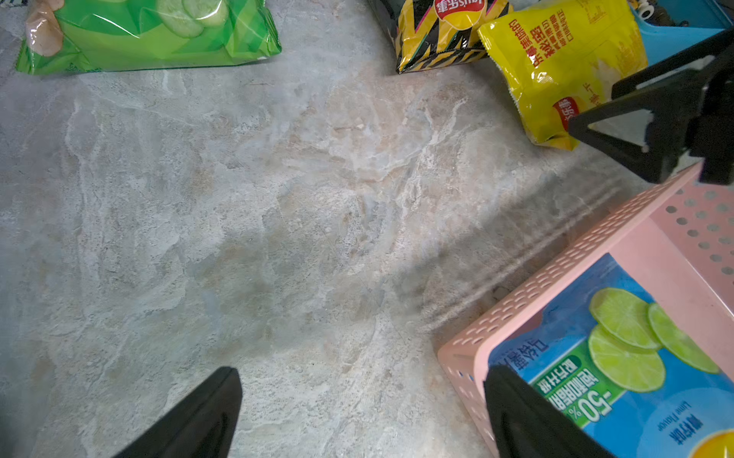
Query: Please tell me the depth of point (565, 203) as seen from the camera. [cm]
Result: about 29.6cm
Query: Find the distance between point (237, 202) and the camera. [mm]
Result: about 240mm
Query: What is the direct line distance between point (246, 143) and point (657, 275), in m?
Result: about 0.452m
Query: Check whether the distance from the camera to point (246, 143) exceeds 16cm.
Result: yes
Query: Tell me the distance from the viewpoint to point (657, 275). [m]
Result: about 0.275m
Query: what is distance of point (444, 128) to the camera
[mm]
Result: about 306mm
